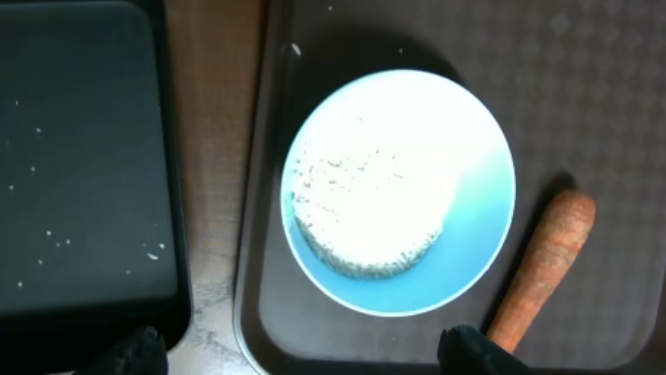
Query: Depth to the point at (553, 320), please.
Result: around 0.316 m
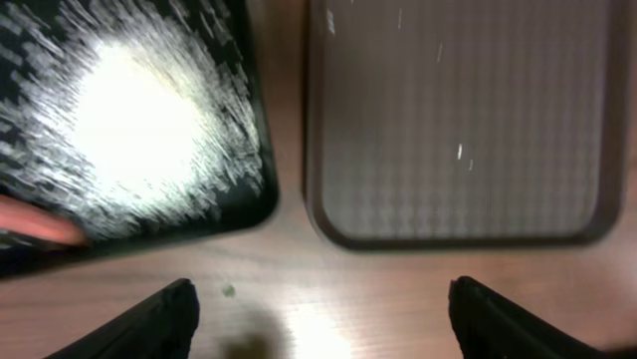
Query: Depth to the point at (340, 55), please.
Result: around 0.268 m
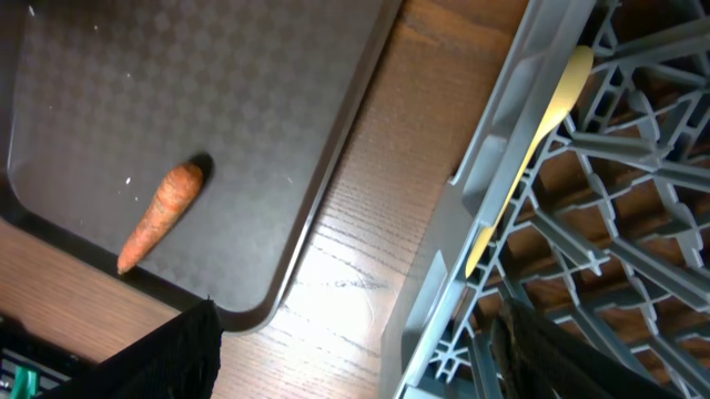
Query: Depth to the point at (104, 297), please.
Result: around 0.345 m
